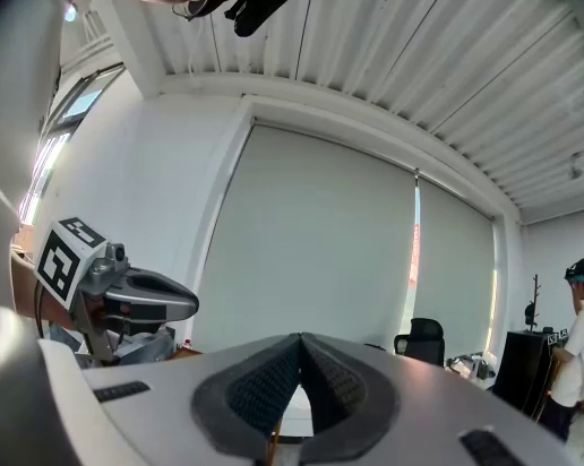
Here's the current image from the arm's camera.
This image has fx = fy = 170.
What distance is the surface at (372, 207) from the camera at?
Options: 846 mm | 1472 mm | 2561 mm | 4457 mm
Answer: 1472 mm
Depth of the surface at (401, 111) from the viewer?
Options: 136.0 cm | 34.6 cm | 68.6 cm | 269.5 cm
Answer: 136.0 cm
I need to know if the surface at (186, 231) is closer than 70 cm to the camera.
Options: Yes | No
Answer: No
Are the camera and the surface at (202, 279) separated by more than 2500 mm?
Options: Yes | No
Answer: No
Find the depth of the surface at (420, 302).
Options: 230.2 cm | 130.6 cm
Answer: 130.6 cm
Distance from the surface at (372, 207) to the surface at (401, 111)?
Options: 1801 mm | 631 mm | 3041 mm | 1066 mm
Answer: 1066 mm
